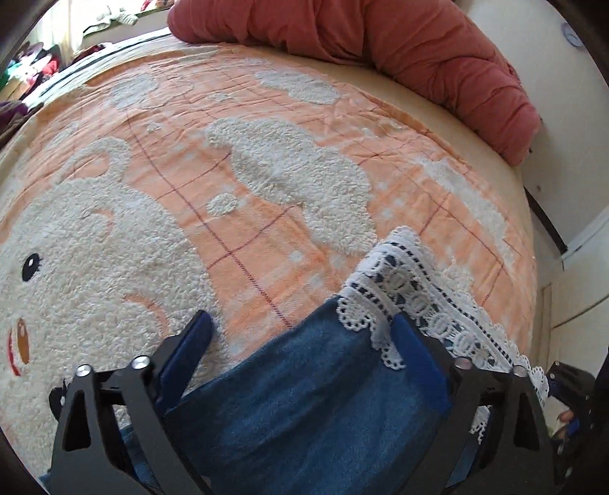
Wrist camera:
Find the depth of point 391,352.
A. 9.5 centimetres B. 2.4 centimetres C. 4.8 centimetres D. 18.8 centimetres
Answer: A
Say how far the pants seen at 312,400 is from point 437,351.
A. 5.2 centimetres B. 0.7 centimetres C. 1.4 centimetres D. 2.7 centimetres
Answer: A
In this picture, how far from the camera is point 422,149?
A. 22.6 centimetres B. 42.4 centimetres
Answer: A
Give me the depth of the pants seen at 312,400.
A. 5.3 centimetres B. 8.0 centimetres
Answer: B
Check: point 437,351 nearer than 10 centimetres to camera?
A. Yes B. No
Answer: A
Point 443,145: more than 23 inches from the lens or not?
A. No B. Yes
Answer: A
